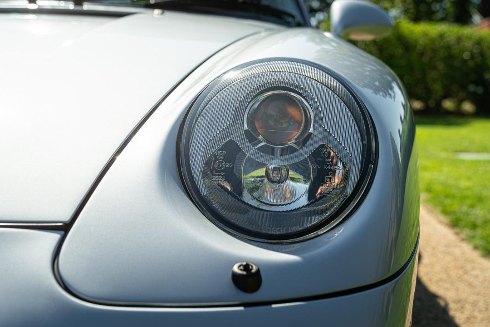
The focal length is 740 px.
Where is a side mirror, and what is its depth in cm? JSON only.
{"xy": [359, 19], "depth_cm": 189.3}
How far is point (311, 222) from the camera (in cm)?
116.2
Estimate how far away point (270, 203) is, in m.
1.177
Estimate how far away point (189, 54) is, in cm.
136.0
